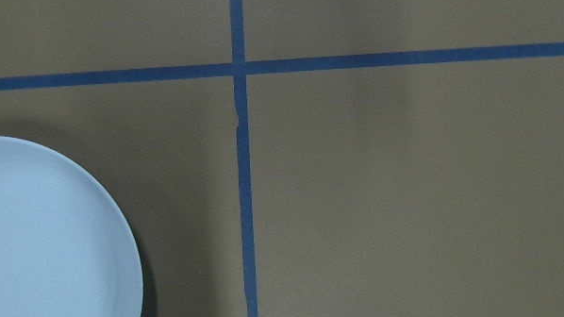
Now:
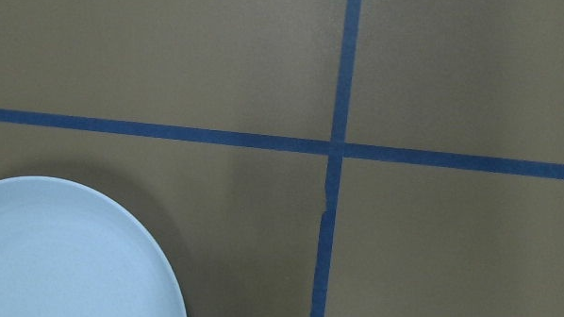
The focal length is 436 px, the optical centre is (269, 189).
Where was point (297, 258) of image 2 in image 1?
[222, 171]
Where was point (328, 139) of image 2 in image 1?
[231, 60]
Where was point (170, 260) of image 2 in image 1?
[111, 193]
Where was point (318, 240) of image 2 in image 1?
[236, 151]
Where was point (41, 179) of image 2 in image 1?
out of view
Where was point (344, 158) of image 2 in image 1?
[247, 76]
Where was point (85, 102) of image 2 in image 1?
[0, 62]
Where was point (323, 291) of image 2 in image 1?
[248, 194]
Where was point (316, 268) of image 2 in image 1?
[239, 176]
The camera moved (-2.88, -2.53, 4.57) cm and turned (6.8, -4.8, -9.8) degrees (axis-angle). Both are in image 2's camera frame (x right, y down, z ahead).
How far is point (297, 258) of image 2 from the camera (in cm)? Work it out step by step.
In image 1: (222, 171)
Lens distortion: small
With the camera's turn undone = (222, 171) rotated by (-6.8, 4.8, 9.8) degrees = (258, 218)
Parallax in y = 218 − 258 = -40 px
Pixels from centre = 218 − 189 = 29 px
Depth = (focal length × move down − pixels from centre × move ahead) ÷ parallax = (436 × (-2.53) − 29 × 4.57) ÷ (-40) = (-1103.08 − 132.53) ÷ (-40) = -1235.61 ÷ (-40) = 30.9 cm
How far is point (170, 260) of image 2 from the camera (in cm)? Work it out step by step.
In image 1: (111, 193)
Lens distortion: small
With the camera's turn undone = (111, 193) rotated by (-6.8, 4.8, 9.8) degrees = (148, 221)
Parallax in y = 221 − 260 = -39 px
Pixels from centre = 221 − 189 = 32 px
Depth = (focal length × move down − pixels from centre × move ahead) ÷ parallax = (436 × (-2.53) − 32 × 4.57) ÷ (-39) = (-1103.08 − 146.24) ÷ (-39) = -1249.32 ÷ (-39) = 32.0 cm
